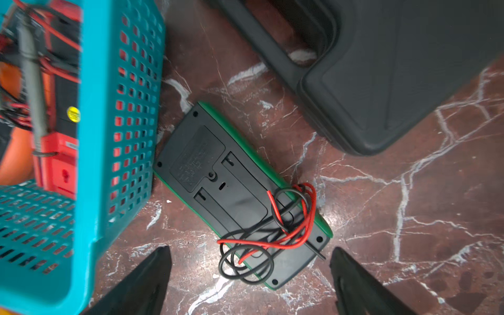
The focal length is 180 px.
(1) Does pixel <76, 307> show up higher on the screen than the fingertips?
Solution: No
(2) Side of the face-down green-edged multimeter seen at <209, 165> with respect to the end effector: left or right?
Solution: left
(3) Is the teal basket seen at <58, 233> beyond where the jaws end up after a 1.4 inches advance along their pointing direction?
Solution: Yes
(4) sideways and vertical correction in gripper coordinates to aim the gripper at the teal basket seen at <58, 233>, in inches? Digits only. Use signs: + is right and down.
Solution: [-6.8, 1.7]
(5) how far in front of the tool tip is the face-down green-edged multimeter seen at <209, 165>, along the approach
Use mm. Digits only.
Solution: 84
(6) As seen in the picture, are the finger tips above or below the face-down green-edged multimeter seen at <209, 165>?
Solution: Below
